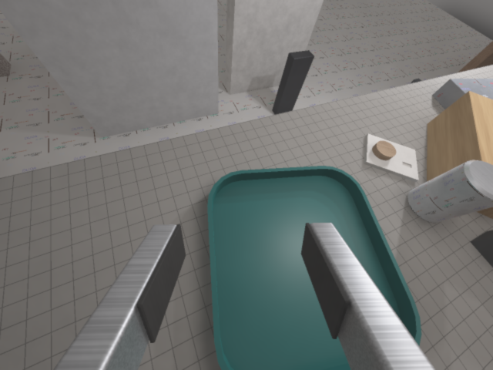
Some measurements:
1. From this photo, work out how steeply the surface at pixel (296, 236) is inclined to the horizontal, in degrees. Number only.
0
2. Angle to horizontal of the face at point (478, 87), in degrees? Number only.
0
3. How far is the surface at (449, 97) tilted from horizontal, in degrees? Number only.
90
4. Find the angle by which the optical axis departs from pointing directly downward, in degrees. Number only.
29
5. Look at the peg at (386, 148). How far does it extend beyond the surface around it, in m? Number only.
0.014
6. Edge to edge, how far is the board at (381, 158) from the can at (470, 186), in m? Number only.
0.017
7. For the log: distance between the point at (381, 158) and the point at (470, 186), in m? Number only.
0.149
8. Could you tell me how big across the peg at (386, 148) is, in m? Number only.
0.044
